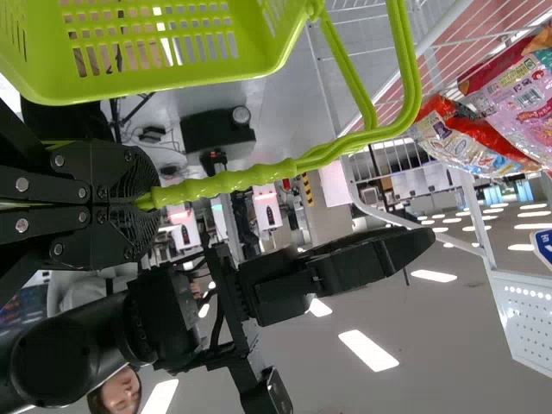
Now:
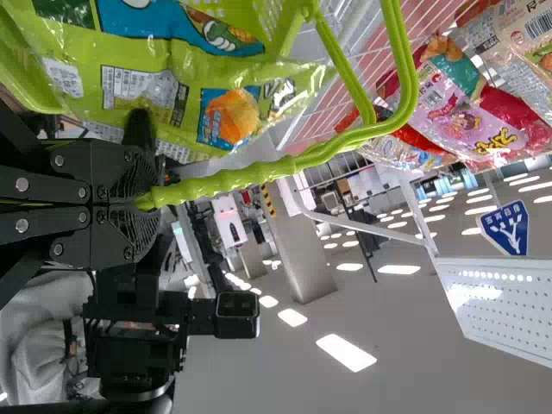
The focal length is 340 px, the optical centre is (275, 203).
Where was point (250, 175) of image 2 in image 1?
moved
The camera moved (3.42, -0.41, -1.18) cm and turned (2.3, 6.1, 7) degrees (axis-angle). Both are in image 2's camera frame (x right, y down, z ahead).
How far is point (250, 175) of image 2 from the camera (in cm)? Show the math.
Same point in image 1: it moved, so can't triangulate
Depth ≈ 18.4 cm
